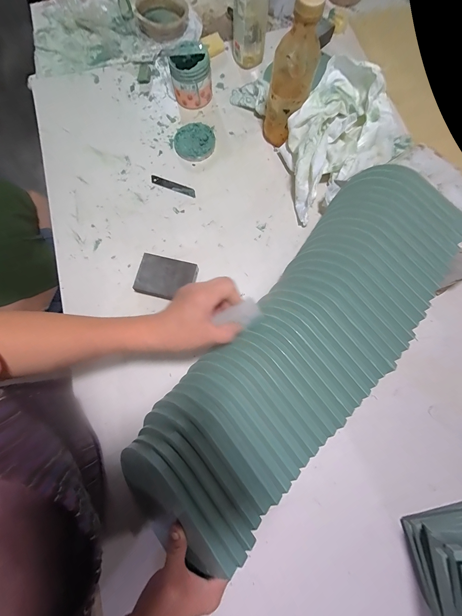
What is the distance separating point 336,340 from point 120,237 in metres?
0.42

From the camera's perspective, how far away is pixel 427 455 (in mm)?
388

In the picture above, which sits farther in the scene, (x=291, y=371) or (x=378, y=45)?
(x=378, y=45)

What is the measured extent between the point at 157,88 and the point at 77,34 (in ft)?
0.87

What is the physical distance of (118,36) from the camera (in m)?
0.60

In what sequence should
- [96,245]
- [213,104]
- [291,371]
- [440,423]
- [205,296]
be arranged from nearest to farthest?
[205,296] < [291,371] < [440,423] < [96,245] < [213,104]

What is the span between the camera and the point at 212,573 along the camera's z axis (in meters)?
0.29

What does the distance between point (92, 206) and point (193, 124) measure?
268 mm

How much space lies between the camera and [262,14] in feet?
1.76

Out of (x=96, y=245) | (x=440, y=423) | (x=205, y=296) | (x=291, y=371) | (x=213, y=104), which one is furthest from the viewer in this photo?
(x=213, y=104)

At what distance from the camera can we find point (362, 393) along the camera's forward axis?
1.000 ft

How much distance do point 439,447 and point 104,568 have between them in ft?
1.72

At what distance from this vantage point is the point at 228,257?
18.74 inches

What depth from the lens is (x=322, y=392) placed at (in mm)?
315

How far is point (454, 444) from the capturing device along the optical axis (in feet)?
1.28

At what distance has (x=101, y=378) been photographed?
416 mm

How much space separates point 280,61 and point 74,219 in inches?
17.78

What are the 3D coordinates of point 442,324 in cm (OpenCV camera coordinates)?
(37.0, 2.9, 44.5)

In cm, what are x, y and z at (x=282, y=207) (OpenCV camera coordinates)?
(10.1, -19.8, 49.8)

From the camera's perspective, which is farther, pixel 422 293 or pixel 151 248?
pixel 151 248

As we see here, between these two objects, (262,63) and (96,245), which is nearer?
(96,245)

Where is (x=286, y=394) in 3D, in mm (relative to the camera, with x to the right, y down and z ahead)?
(70, 109, 323)

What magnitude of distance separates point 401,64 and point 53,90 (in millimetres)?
811
